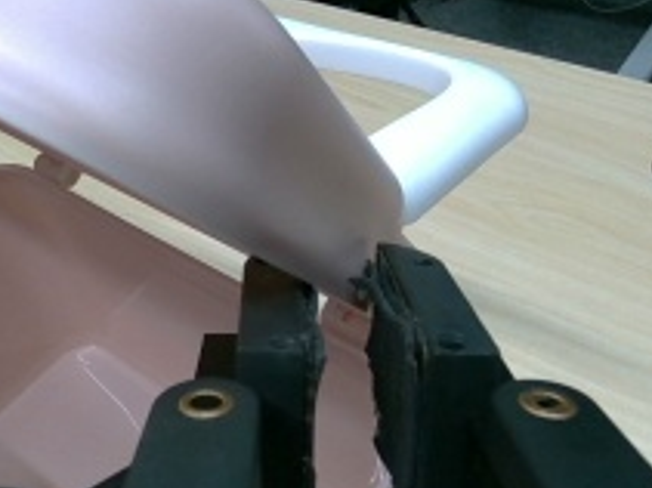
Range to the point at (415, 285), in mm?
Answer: ~89 mm.
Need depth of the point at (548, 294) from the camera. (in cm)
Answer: ~37.2 cm.
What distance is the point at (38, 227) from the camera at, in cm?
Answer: ~30.2 cm.
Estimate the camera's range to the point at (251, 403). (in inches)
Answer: ~2.7 in.
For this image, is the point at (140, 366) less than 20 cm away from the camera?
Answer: No.
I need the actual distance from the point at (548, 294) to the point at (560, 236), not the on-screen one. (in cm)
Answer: ~4.6 cm.
